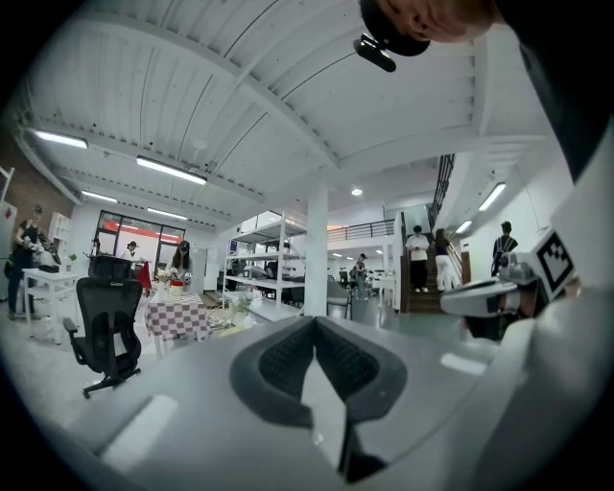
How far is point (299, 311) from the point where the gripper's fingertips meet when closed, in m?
2.019

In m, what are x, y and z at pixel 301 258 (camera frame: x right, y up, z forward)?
(-0.110, -0.184, 2.013)

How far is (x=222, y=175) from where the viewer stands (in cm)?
230.3

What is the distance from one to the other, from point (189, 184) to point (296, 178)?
2.354 metres

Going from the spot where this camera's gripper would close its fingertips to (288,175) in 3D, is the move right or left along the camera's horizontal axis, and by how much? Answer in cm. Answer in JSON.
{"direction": "left", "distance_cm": 39.5}

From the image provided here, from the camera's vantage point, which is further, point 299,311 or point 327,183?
point 327,183

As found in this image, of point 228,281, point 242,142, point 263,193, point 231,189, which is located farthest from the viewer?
point 228,281

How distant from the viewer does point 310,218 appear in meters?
2.171

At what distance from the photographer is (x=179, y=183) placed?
7.741ft

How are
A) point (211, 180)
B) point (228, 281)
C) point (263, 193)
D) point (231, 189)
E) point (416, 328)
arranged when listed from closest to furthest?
point (416, 328) → point (211, 180) → point (231, 189) → point (263, 193) → point (228, 281)

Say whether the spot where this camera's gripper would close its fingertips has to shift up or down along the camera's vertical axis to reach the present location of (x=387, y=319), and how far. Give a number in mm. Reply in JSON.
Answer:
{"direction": "down", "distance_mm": 1402}

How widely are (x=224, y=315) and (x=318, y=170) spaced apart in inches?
137.90

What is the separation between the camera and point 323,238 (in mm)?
2096

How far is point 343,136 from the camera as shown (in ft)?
5.200

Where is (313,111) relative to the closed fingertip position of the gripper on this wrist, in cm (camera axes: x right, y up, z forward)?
(3.2, 152.5, 114.6)

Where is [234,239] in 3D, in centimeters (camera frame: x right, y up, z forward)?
(-158.4, 13.0, 285.7)

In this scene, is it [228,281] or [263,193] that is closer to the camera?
[263,193]

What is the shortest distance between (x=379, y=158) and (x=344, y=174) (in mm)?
536

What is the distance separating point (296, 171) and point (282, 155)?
420 mm

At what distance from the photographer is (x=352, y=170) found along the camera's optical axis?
73.97 inches

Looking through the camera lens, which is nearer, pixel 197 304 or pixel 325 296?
pixel 197 304

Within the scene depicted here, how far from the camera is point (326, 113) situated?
4.184ft

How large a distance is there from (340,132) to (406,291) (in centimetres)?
321.3

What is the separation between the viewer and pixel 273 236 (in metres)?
2.688

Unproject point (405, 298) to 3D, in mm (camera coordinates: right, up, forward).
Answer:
(2088, -1168, 2724)

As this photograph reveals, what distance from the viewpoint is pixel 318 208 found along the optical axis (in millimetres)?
2133

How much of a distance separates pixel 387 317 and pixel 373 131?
319.3 cm
